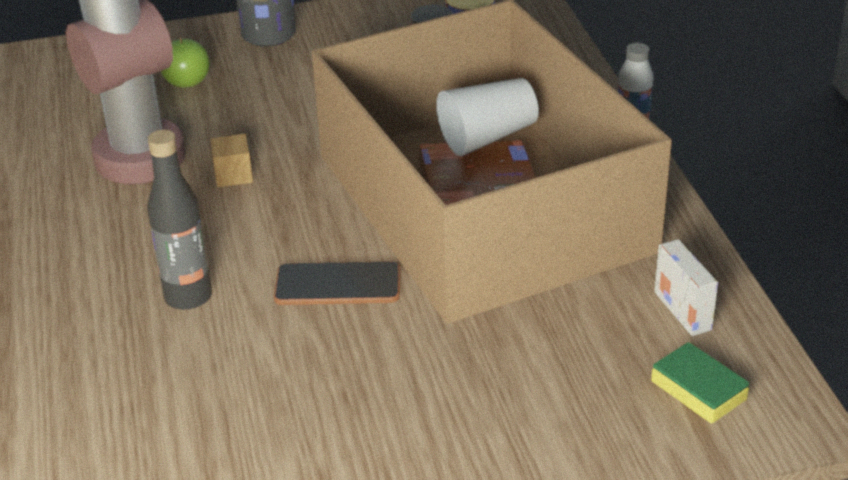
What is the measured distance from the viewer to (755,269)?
3204 millimetres

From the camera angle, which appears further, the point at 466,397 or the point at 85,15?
the point at 85,15

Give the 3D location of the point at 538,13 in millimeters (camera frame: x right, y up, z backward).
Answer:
(186, 367, -2267)

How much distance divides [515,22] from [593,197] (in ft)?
1.29

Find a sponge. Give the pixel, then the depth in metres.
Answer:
[700, 382], 1.536 metres

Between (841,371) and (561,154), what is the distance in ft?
4.16

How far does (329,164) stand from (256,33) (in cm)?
36.4

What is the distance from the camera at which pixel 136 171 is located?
6.229 ft

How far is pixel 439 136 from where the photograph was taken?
1.98 m

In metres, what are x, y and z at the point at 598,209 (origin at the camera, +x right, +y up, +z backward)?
(0.209, 0.036, -1.671)

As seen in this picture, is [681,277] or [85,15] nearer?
[681,277]

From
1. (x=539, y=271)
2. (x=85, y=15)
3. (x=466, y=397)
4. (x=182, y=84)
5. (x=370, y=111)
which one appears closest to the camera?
(x=466, y=397)

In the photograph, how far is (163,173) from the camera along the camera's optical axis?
5.236 ft

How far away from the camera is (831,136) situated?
11.902ft

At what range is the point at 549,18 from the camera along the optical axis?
225.2 cm

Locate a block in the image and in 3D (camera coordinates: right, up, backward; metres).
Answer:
(231,160), at (-0.259, 0.107, -1.884)

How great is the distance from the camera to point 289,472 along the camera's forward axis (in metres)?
1.48

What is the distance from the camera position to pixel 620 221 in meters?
1.70

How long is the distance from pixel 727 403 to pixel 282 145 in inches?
30.27
